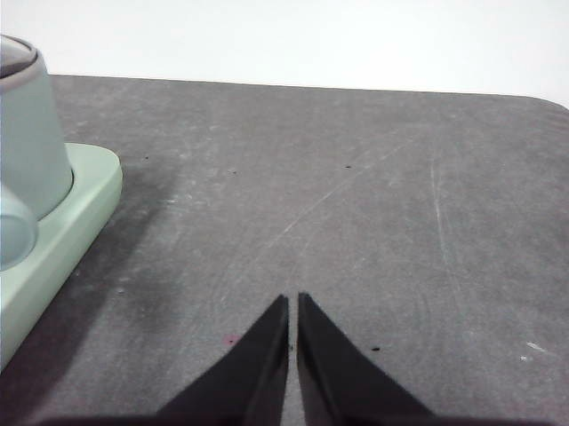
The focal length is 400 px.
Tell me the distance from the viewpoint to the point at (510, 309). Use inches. Looks like 11.1 inches.
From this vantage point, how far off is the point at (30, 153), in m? It's 0.238 meters away.
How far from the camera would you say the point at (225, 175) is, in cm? The depth is 42.1 centimeters.
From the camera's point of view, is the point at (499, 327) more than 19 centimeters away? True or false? true
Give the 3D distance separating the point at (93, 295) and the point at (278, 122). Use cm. It's about 34.8 centimeters.
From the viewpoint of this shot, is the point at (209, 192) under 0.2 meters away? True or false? false
